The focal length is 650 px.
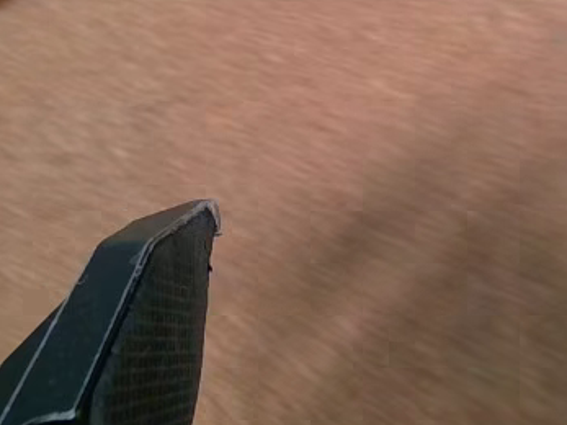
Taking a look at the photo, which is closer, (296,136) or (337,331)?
(337,331)

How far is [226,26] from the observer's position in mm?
242

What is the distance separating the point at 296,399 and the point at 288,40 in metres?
0.132

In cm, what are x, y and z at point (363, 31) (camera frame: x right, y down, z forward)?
(2.9, -6.6, 23.0)

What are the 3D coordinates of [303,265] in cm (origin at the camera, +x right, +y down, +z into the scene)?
(0.6, 1.4, 17.7)

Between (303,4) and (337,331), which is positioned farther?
(303,4)

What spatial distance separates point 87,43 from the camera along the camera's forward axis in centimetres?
24.8

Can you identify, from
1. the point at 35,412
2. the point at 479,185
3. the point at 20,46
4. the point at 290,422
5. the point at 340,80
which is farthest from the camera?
the point at 20,46

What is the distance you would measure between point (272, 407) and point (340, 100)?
0.103 metres

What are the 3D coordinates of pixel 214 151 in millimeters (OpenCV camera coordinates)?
(-21, -20, 207)

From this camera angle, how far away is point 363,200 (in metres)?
0.186

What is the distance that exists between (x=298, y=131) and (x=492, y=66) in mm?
71

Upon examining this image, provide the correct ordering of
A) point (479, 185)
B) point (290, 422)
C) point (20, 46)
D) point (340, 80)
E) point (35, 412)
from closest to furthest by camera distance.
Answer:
point (35, 412), point (290, 422), point (479, 185), point (340, 80), point (20, 46)

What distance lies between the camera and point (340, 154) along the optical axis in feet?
0.649

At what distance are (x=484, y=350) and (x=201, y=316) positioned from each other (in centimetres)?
8.4

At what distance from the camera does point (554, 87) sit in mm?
202

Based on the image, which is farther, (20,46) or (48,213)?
(20,46)

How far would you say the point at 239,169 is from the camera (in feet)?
0.660

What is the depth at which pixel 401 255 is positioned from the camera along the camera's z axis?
0.566 feet

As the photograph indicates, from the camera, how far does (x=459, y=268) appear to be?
0.547 feet

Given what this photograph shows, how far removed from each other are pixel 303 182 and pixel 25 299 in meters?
0.085

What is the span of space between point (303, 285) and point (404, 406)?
0.138 ft

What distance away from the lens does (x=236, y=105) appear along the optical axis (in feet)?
0.713
